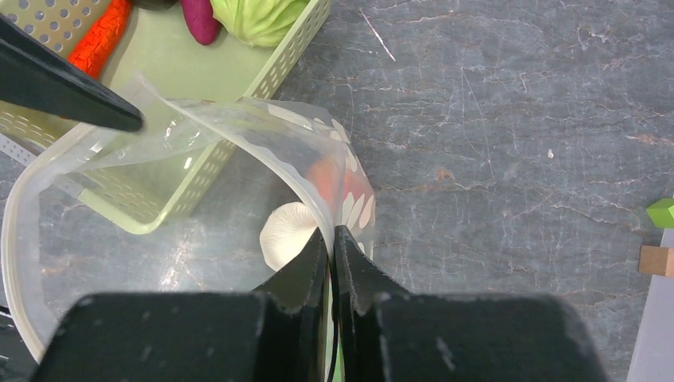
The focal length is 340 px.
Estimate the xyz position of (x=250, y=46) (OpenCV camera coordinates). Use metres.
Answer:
(-0.089, -0.153, 0.359)

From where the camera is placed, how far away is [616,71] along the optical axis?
386 millimetres

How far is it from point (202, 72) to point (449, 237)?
1.025ft

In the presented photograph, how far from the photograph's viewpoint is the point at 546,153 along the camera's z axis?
37.6 centimetres

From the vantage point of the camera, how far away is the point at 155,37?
1.166 ft

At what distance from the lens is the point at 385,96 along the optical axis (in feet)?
1.212

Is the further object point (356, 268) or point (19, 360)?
point (19, 360)

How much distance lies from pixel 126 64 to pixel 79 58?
0.039m

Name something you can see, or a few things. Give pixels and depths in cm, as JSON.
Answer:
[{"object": "basket", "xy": [279, 67], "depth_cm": 31.4}, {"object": "cabbage", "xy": [257, 16], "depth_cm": 29.4}]

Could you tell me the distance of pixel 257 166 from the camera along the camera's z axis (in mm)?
358

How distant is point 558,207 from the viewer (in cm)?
37.4

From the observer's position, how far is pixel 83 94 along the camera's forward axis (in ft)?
0.354

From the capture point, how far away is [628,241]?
14.82 inches

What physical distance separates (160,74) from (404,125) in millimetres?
261

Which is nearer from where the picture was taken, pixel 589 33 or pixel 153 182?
pixel 153 182

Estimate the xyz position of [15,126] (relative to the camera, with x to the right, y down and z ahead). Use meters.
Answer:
(-0.265, -0.054, 0.282)

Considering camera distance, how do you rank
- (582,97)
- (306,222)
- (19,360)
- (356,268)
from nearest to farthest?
(356,268)
(306,222)
(19,360)
(582,97)

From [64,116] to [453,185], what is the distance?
0.334 m
